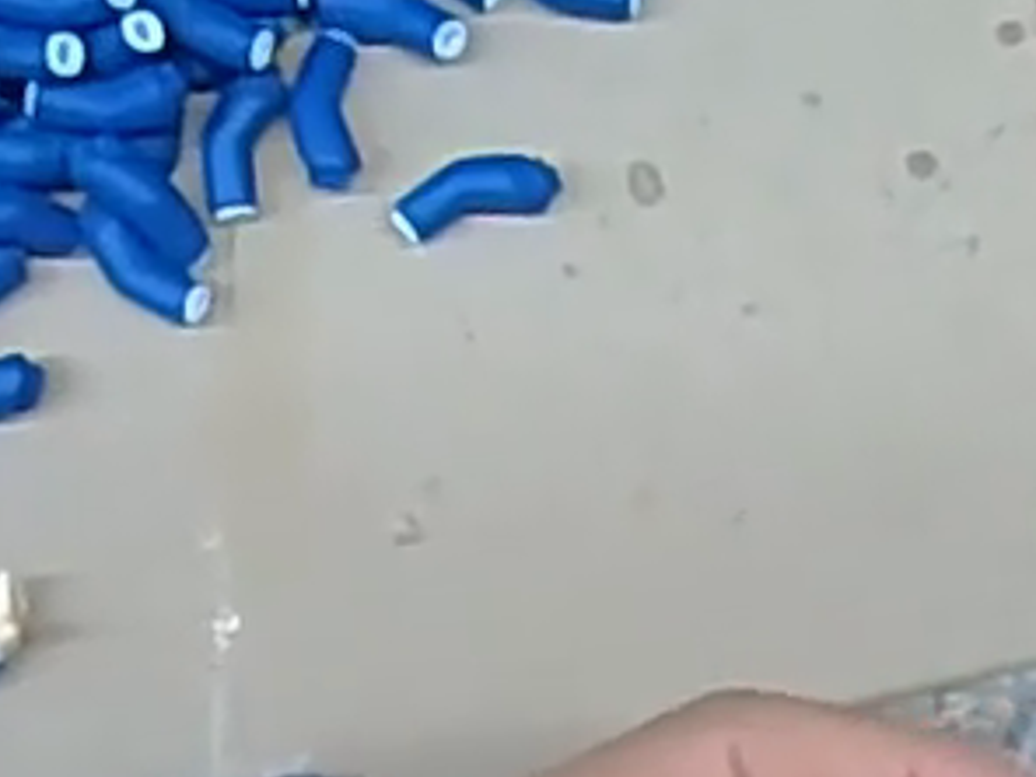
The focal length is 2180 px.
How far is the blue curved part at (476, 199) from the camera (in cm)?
32.4
